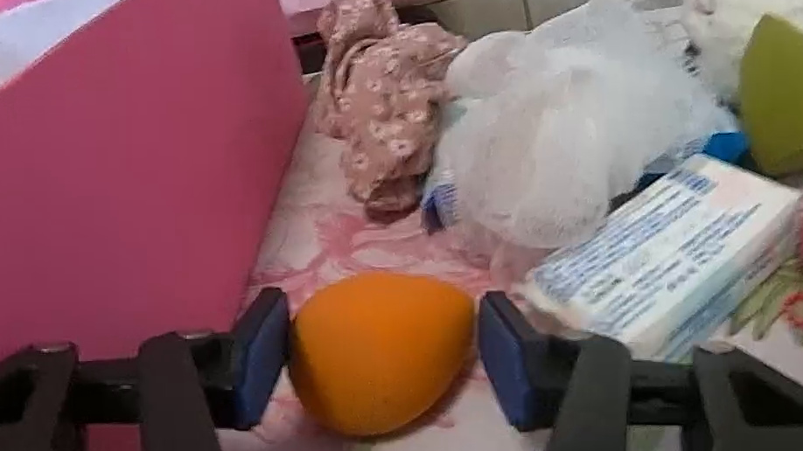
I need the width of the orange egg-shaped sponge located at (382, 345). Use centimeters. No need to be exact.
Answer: Somewhere near 4 centimeters.
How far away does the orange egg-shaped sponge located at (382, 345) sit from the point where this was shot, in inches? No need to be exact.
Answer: Maybe 5 inches.
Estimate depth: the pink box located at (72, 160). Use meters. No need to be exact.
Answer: Approximately 0.13 meters.
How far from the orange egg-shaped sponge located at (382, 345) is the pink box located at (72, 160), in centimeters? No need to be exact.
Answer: Straight line: 8 centimeters.
